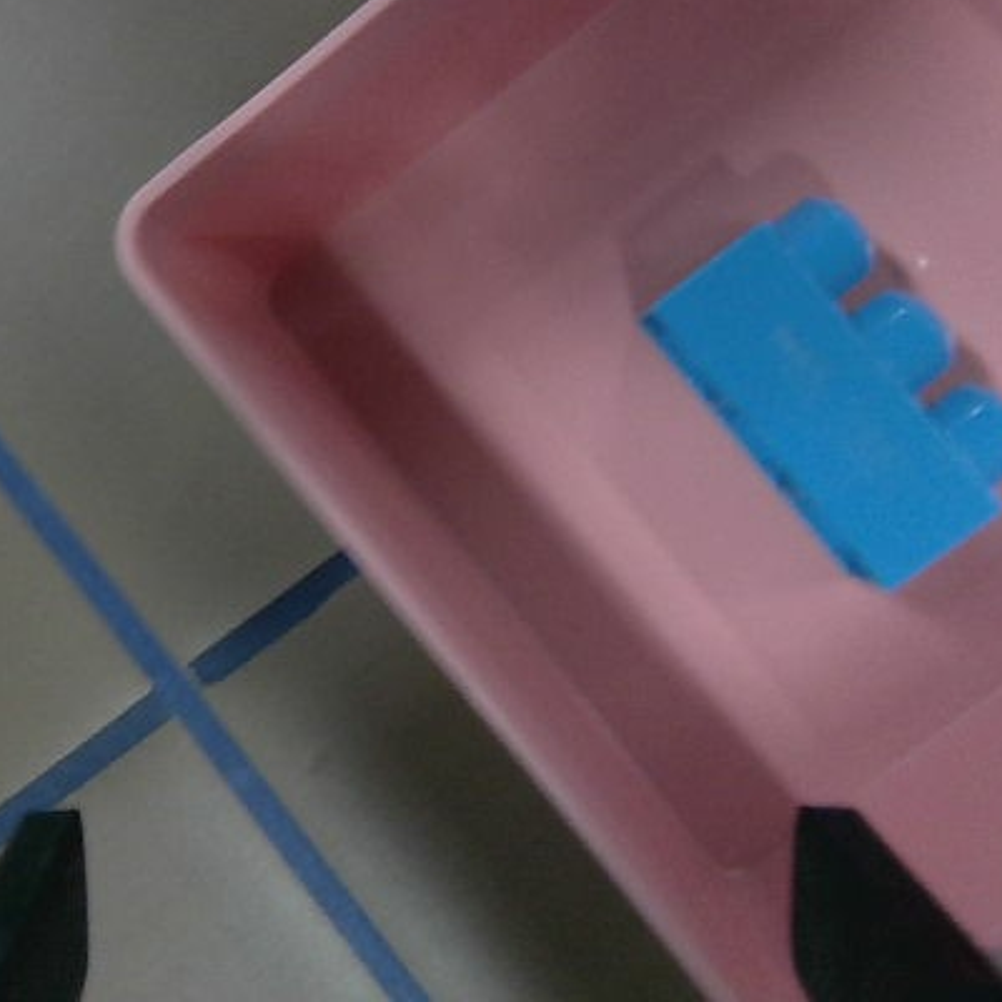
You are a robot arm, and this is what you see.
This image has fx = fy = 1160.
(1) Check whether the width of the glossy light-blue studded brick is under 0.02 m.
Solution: no
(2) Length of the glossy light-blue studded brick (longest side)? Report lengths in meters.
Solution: 0.093 m
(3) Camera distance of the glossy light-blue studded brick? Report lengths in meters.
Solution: 0.295 m
